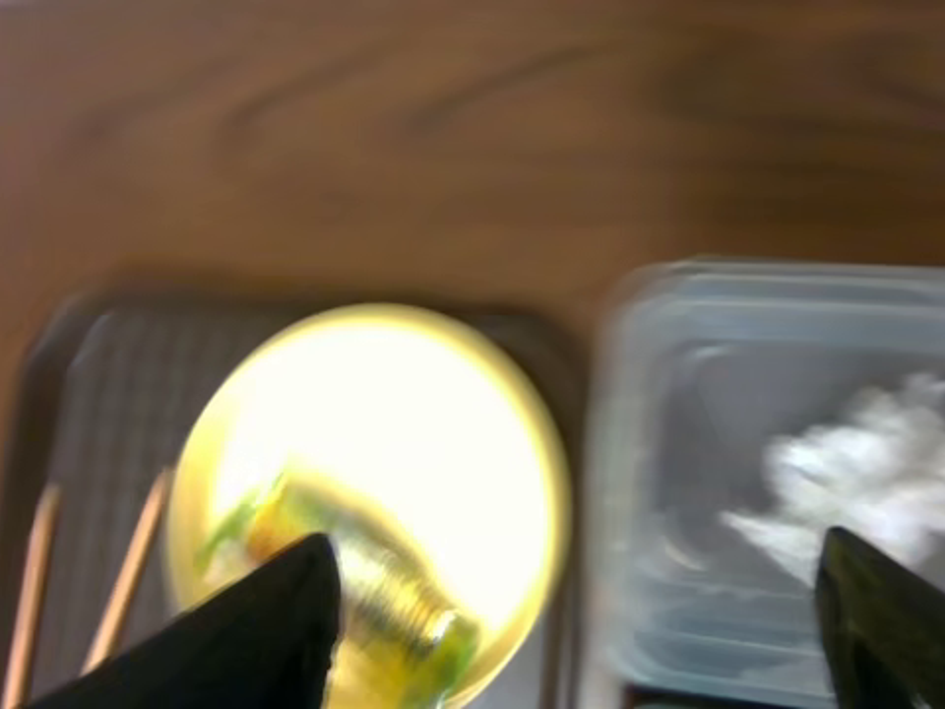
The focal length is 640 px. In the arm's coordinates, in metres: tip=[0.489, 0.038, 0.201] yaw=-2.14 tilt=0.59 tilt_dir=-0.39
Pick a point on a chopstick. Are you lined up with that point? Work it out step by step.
Chopstick: pixel (48, 503)
Going straight down, the gripper lands at: (618, 492)
Error right in the image ≈ -0.296 m
Error up in the image ≈ -0.012 m
Image right, in the arm's axes = (cos(yaw), sin(yaw)) = (cos(-2.14), sin(-2.14)) = (-0.539, -0.842)
Image up, in the arm's axes = (-sin(yaw), cos(yaw)) = (0.842, -0.539)
Move = error right * image right + error up * image up = -0.296 * (-0.539, -0.842) + (-0.012) * (0.842, -0.539) = (0.149, 0.256) m
New position = tip + move = (0.489, 0.038) + (0.149, 0.256) = (0.638, 0.294) m
Distance to move = sqrt(0.149^2 + 0.256^2) = 0.296 m
Lined up (within 0.02 m)? 0.296 >= 0.02, so no
